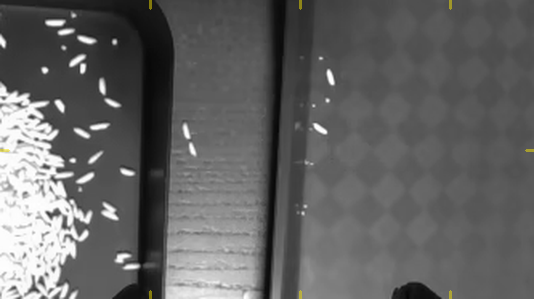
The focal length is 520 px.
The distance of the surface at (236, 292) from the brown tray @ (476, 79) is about 0.140 m.
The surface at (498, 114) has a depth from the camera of 0.233 m.
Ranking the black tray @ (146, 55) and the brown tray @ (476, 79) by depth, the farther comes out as the brown tray.
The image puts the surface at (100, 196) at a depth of 0.203 m.
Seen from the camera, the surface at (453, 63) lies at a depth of 0.224 m.
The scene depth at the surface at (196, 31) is 0.203 m.
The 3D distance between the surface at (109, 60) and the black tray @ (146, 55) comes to 0.014 m.
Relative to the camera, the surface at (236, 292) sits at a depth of 0.225 m.
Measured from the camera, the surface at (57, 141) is 0.196 m away.
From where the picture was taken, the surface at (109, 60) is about 0.196 m away.
